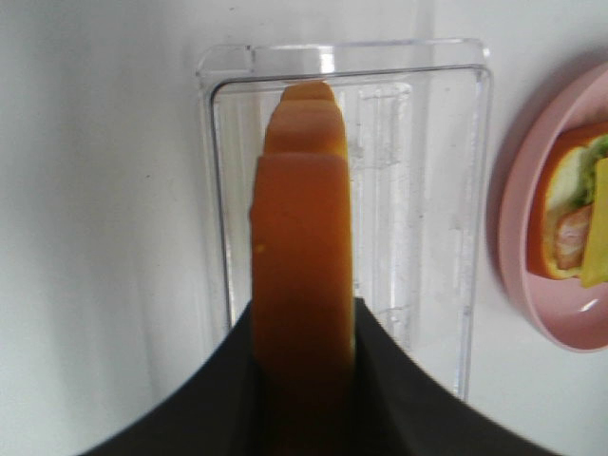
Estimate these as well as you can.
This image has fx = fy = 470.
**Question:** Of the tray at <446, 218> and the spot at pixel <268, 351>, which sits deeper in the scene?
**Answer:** The tray at <446, 218>.

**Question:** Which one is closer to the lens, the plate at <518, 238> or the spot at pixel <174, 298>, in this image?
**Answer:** The spot at pixel <174, 298>.

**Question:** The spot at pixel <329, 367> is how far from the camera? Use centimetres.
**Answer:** Approx. 8.0 cm.

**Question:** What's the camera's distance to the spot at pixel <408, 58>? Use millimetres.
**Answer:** Approx. 254 mm.

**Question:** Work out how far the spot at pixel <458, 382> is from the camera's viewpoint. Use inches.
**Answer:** Approx. 13.3 in.

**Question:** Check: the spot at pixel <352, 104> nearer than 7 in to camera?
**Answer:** No.

